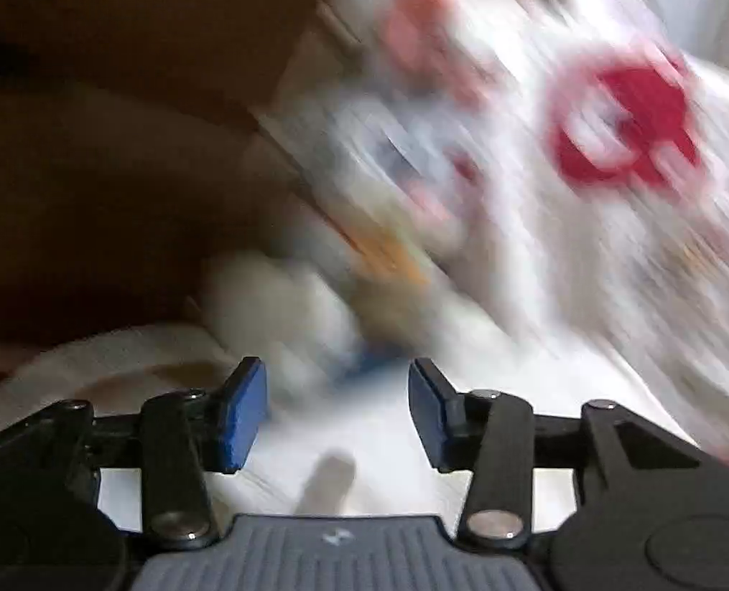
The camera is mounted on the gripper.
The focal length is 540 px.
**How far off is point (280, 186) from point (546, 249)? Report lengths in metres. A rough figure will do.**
0.32 m

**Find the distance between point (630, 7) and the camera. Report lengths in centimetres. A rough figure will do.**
115 cm

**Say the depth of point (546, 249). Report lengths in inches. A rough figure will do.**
24 in

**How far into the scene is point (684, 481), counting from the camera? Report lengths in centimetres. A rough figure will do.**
7 cm

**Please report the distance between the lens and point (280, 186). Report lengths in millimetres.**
558 mm

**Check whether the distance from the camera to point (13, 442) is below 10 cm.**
yes

